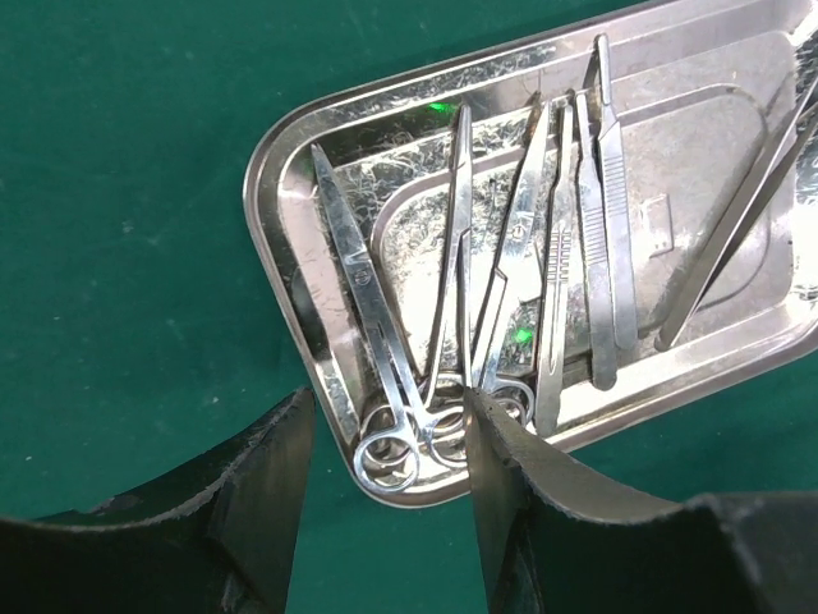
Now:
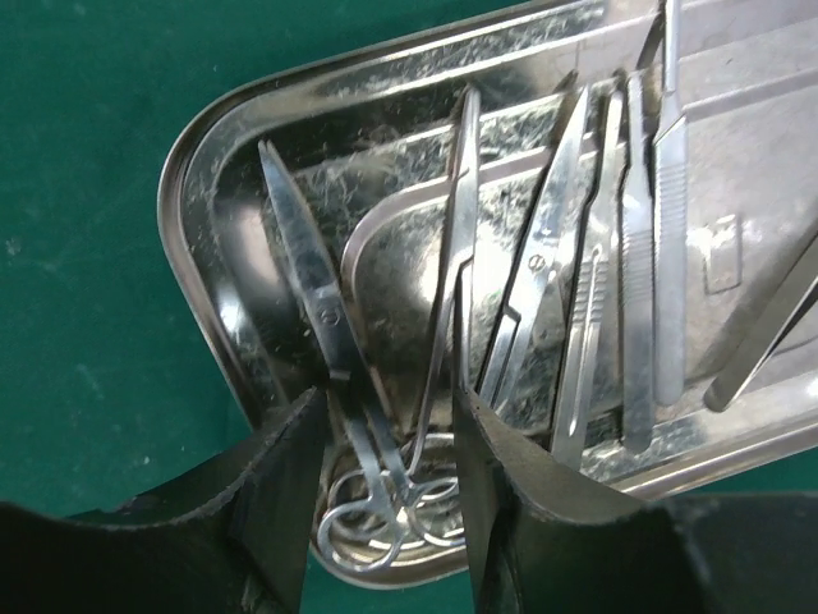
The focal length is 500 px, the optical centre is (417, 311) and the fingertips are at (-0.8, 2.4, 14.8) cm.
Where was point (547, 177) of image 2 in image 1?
[523, 167]
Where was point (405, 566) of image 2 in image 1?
[422, 491]
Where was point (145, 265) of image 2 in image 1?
[222, 239]
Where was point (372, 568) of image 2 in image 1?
[396, 488]
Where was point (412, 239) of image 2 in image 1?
[424, 216]
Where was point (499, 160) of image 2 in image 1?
[486, 156]
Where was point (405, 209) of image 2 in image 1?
[419, 193]
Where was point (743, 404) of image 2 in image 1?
[687, 348]
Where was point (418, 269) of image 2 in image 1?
[430, 239]
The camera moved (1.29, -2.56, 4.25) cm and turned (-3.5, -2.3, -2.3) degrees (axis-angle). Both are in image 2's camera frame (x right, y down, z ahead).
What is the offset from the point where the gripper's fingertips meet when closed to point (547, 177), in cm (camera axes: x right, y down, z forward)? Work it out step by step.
In image 1: (523, 167)
Lens distortion: small
Without the rotation = (523, 167) rotated by (3.5, 2.3, 2.3) degrees = (553, 137)
Disparity in y = 137 - 177 = -40 px
Pixels from centre = 137 - 311 = -174 px
Depth = (focal length × move down - pixels from centre × move ahead) / disparity = (500 × (-2.56) - (-174) × 4.25) / (-40) = (-1280 - (-739.5)) / (-40) = -540.5 / (-40) = 13.5 cm
Right of the camera = (x - centre x) × depth / focal length = (547 - 417) × 13.5 / 500 = 3.5 cm
Down from the camera = (y - centre y) × depth / focal length = (177 - 311) × 13.5 / 500 = -3.6 cm
Offset = (right, down, depth) - fingertips = (3.5, -3.6, 13.5) - (-0.8, 2.4, 14.8) = (4.3, -6.0, -1.3) cm
Between the fingers? no
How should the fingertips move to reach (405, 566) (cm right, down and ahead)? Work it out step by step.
In image 1: (422, 491)
Lens distortion: small
Without the rotation = (422, 491) rotated by (3.5, 2.3, 2.3) degrees = (435, 458)
Disparity in y = 458 - 566 = -108 px
Pixels from centre = 458 - 311 = 147 px
Depth = (focal length × move down - pixels from centre × move ahead) / disparity = (500 × (-2.56) - 147 × 4.25) / (-108) = (-1280 - 624.75) / (-108) = -1904.75 / (-108) = 17.6 cm
Right of the camera = (x - centre x) × depth / focal length = (405 - 417) × 17.6 / 500 = -0.4 cm
Down from the camera = (y - centre y) × depth / focal length = (566 - 311) × 17.6 / 500 = 9.0 cm
Offset = (right, down, depth) - fingertips = (-0.4, 9.0, 17.6) - (-0.8, 2.4, 14.8) = (0.4, 6.6, 2.8) cm
Between the fingers? no
